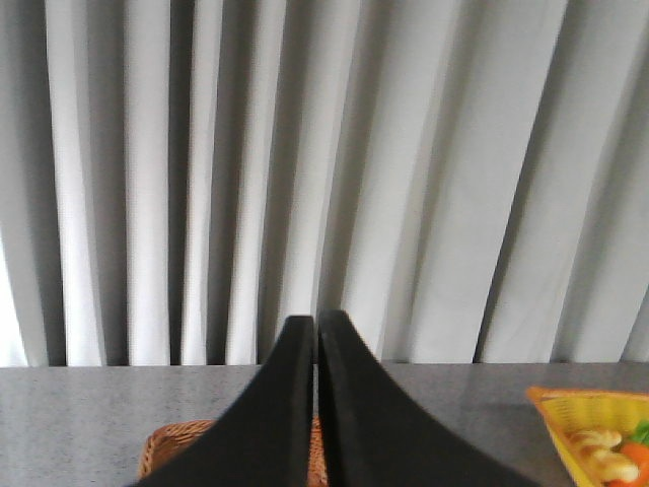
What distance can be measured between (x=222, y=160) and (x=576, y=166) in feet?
1.71

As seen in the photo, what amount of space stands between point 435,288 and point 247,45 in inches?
19.04

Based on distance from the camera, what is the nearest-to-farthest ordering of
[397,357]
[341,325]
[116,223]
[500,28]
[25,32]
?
[341,325]
[25,32]
[500,28]
[116,223]
[397,357]

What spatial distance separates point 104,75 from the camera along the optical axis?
2.127ft

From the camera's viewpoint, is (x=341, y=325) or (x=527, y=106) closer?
(x=341, y=325)

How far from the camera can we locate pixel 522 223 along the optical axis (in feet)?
2.54

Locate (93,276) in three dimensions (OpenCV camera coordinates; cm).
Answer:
(-33.1, 7.9, 71.5)

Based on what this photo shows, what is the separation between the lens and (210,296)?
77.4cm

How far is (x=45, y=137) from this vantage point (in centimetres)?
67.1

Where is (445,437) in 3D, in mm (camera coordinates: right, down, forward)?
(16, 29, 68)

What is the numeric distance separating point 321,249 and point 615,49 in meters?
0.49

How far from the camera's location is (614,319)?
0.88 meters

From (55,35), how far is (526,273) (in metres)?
0.75

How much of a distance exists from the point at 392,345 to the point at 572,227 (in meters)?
0.35

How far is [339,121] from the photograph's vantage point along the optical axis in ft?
2.26

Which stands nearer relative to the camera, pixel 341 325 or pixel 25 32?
pixel 341 325

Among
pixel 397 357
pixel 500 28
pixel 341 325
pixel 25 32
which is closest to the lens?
pixel 341 325

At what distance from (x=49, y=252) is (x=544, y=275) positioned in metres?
0.76

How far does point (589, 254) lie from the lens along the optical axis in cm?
81.4

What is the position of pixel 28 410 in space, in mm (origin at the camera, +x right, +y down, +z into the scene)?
(-392, 250, 662)

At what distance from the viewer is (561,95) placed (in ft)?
2.32

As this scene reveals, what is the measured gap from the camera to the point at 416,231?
0.80 m

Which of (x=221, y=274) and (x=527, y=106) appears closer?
(x=527, y=106)
